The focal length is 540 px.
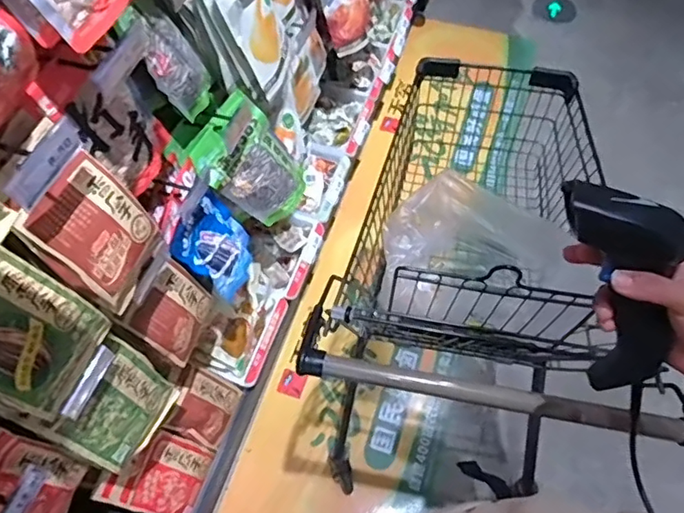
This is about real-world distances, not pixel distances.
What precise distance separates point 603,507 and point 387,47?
1.585 m

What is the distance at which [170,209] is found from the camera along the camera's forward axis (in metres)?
0.920

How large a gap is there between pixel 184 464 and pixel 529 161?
1.059 metres

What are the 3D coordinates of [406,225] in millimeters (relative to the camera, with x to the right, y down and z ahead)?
(124, -59, 1042)

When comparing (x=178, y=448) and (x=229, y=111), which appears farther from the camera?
(x=178, y=448)

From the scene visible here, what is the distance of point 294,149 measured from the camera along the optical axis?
129.0 centimetres

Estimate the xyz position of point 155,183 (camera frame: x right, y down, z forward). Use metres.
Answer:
(-0.323, -0.126, 0.937)

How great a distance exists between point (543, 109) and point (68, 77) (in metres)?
0.930

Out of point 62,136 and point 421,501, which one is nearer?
point 62,136

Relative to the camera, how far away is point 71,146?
1.918ft

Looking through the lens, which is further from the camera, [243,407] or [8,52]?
[243,407]

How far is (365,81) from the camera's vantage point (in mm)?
1815

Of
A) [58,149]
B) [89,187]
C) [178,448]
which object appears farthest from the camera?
[178,448]

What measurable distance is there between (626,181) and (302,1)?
118.4cm

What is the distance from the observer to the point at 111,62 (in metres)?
0.616

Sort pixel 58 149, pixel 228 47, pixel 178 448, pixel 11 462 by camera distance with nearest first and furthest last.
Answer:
pixel 58 149 < pixel 11 462 < pixel 228 47 < pixel 178 448

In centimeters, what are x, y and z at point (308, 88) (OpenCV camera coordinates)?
(-8.8, -44.1, 141.8)

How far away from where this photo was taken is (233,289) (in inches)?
42.53

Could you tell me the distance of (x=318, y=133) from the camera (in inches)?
68.54

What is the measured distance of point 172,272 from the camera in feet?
3.125

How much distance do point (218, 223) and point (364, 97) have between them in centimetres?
91.8

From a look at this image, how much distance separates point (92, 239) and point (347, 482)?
941 mm

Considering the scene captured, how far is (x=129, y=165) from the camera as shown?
809 millimetres
